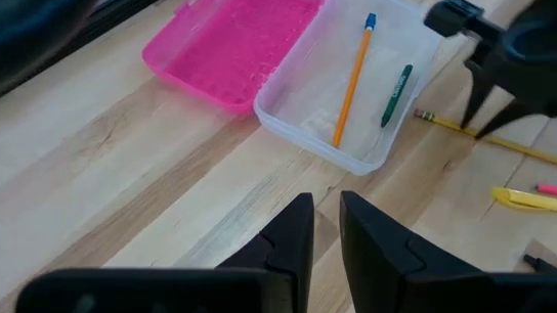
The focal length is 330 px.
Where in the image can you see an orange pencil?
(352, 86)

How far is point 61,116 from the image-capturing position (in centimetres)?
35.1

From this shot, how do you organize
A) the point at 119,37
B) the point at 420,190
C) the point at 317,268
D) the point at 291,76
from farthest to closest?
the point at 119,37, the point at 291,76, the point at 420,190, the point at 317,268

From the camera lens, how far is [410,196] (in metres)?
0.308

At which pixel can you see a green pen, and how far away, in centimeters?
(397, 97), 34.7 centimeters

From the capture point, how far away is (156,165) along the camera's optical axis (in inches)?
12.84

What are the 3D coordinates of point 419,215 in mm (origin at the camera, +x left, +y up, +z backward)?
(-131, -55, -300)

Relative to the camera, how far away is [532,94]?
0.215m

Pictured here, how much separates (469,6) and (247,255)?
0.999ft

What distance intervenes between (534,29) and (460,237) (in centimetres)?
17.9

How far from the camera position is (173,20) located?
1.227 ft

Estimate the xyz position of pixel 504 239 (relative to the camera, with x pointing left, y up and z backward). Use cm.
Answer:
(-20.5, -7.6, -28.9)

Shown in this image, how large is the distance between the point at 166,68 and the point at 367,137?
229 millimetres

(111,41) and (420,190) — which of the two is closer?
(420,190)

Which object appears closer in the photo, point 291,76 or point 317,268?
point 317,268

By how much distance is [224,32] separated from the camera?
1.290 feet

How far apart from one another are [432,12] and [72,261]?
37.3 centimetres

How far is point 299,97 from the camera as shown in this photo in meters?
0.354

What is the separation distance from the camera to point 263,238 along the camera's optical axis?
73 mm
